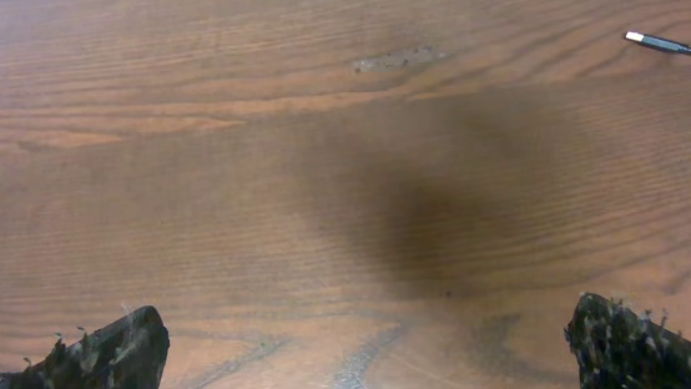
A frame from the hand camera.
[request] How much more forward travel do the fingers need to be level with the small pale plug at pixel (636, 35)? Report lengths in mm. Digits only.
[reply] 296
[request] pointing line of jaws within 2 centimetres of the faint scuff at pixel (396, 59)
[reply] no
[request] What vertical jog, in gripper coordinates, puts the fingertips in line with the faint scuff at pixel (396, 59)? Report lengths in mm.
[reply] 32 up
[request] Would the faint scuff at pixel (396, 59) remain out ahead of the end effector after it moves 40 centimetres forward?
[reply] no
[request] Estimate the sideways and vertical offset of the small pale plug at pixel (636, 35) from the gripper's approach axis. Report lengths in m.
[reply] 0.236 right / 0.053 up
